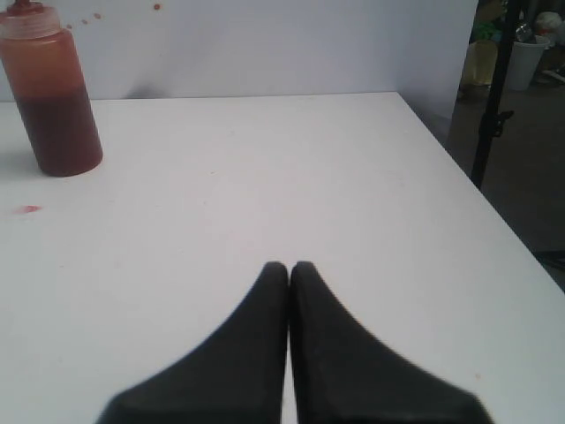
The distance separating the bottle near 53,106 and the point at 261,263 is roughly 27.9 cm.
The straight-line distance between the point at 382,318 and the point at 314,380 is 28.9 cm.
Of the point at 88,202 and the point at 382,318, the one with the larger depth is the point at 88,202.
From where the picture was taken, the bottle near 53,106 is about 45.9 cm away.
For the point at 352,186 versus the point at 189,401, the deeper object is the point at 352,186.
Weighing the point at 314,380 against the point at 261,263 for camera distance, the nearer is the point at 314,380.
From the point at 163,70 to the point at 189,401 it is 67.2 cm.
